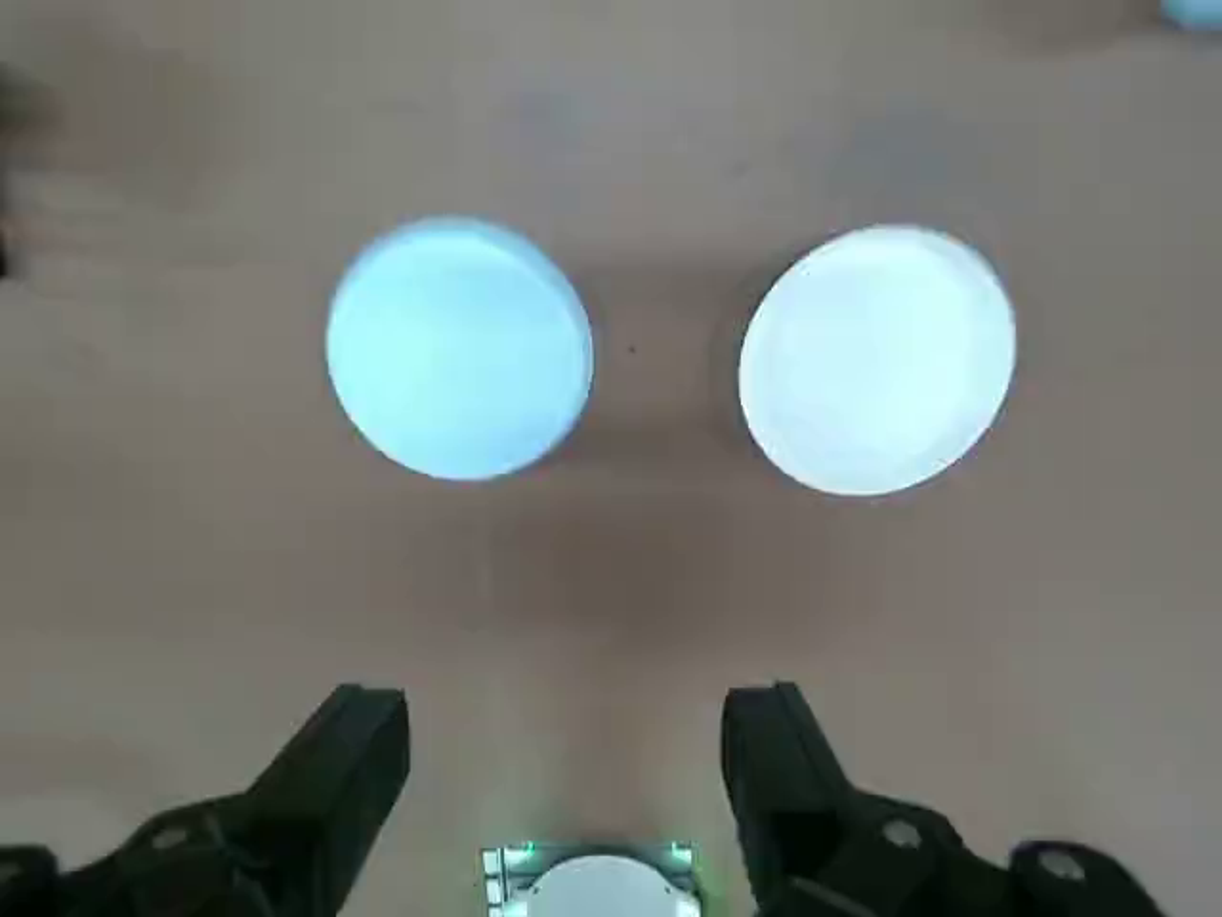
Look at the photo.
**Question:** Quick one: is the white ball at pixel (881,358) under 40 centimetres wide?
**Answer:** Yes.

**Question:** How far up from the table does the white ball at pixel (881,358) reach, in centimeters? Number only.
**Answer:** 2.7

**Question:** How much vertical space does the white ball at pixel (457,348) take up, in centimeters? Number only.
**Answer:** 5.5

